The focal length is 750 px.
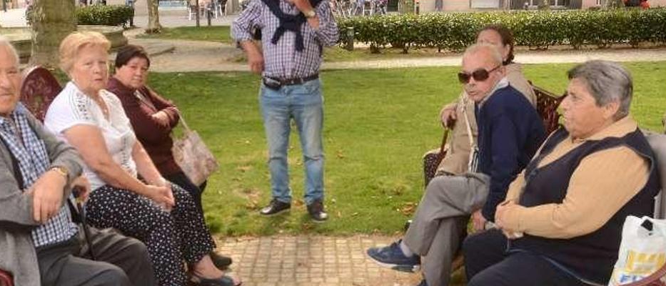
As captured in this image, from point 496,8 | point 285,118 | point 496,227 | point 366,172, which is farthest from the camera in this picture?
point 496,8

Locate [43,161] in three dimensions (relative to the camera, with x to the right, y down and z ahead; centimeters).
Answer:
(-127, 8, 326)

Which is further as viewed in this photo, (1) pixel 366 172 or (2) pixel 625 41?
(2) pixel 625 41

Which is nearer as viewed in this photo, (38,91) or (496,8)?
(38,91)

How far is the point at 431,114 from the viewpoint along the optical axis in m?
10.3

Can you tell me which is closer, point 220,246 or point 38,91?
point 38,91

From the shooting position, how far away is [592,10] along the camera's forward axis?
68.1ft

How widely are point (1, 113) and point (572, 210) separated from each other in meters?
2.38

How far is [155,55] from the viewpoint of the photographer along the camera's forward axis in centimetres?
1941

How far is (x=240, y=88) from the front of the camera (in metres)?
12.9

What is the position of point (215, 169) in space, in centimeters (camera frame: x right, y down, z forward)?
(-79, 18, 506)

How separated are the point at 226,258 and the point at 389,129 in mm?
4721

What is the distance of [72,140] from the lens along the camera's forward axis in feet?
12.2

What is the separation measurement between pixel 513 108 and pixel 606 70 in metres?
0.82

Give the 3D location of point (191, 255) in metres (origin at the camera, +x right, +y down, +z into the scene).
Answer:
(-0.84, 0.67, 4.42)

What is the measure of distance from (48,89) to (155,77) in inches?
403

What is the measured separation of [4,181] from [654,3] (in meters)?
43.6

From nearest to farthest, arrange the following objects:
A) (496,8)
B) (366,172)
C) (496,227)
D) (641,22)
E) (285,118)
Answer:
(496,227), (285,118), (366,172), (641,22), (496,8)

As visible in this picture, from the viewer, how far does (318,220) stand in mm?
5856

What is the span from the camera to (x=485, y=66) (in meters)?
4.15

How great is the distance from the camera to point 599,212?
310cm

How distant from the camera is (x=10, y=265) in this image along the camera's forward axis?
3.05 meters

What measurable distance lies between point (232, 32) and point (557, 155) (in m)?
3.24
